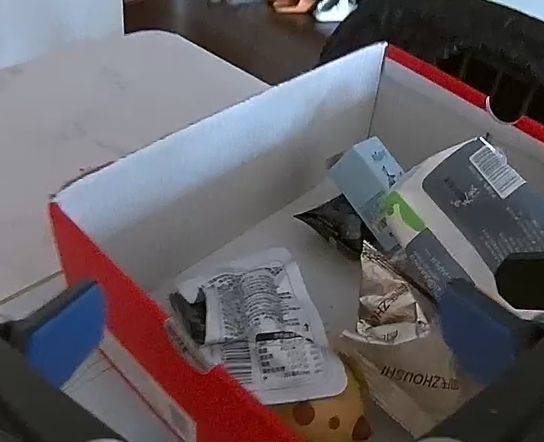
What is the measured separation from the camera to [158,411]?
0.295 m

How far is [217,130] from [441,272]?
0.154 meters

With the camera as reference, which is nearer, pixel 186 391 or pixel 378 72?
pixel 186 391

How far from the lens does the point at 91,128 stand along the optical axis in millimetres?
492

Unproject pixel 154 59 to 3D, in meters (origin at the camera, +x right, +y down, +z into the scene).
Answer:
(-0.128, -0.173, 0.589)

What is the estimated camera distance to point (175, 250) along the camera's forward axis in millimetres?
361

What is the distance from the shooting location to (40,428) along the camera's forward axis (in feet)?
0.218

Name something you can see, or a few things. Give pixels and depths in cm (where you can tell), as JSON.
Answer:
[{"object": "red cardboard box", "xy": [219, 145], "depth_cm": 34.0}, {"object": "crumpled beige wrapper", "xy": [387, 305], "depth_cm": 30.3}, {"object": "white printed packet", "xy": [257, 313], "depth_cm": 29.1}, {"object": "grey-and-white pouch", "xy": [478, 221], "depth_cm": 31.3}, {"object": "black jacket", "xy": [509, 69]}, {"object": "small light-blue carton", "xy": [368, 175], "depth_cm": 37.2}]

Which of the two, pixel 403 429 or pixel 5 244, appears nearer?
pixel 403 429

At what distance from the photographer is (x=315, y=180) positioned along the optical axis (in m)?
0.448

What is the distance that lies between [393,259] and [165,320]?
0.182 m

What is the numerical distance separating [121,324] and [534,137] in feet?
0.942

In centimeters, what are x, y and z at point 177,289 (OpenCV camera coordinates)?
(-6.1, 4.5, 36.7)

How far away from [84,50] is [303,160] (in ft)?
1.047

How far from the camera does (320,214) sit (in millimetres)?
397

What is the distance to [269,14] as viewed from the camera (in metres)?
2.501

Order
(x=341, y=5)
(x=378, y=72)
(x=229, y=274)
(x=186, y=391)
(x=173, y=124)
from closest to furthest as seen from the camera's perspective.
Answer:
1. (x=186, y=391)
2. (x=229, y=274)
3. (x=378, y=72)
4. (x=173, y=124)
5. (x=341, y=5)

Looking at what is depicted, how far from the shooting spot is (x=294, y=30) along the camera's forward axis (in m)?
2.399
